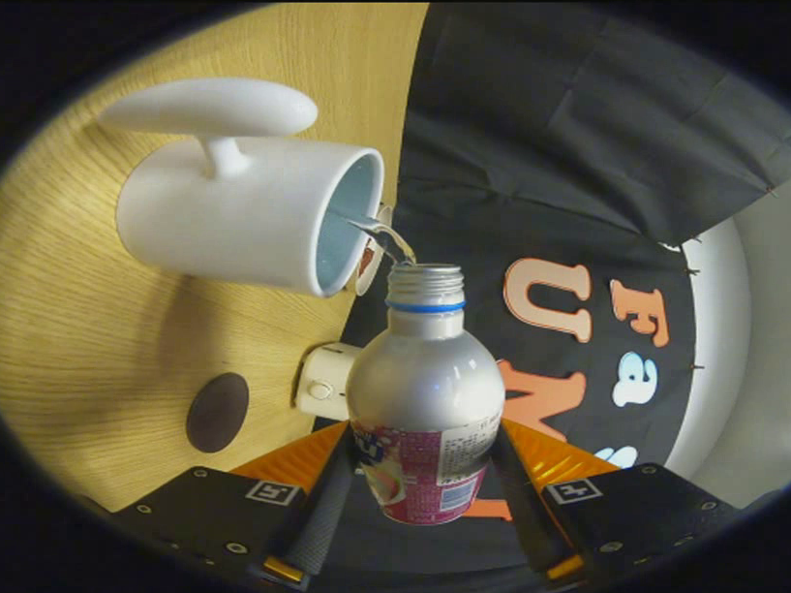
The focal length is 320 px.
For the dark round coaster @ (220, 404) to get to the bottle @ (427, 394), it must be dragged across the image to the right.
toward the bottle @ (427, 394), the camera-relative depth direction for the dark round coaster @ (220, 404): closer
